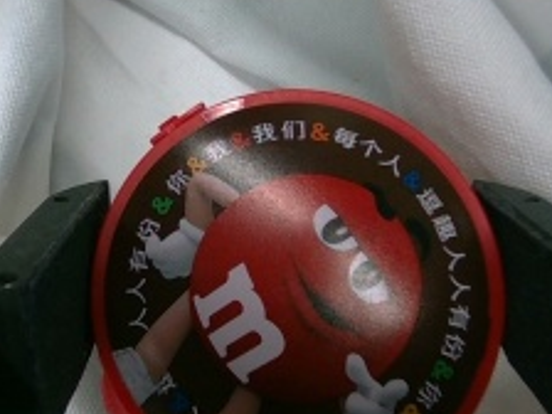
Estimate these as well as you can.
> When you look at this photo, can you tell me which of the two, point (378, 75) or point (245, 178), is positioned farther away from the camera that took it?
point (378, 75)
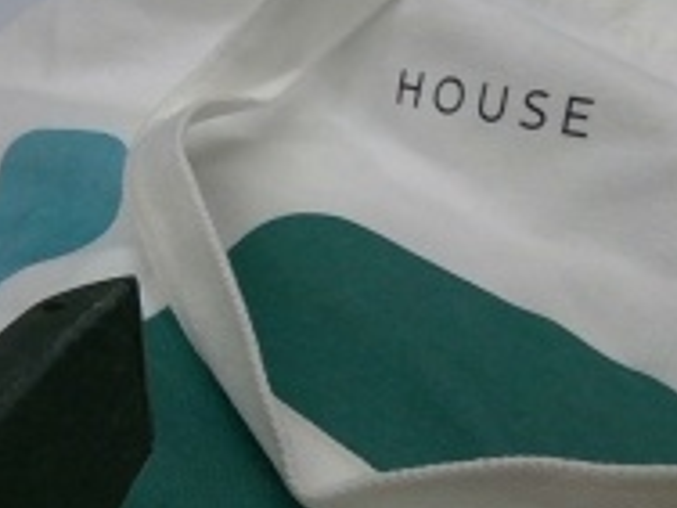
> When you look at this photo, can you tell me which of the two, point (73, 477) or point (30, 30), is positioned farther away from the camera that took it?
point (30, 30)
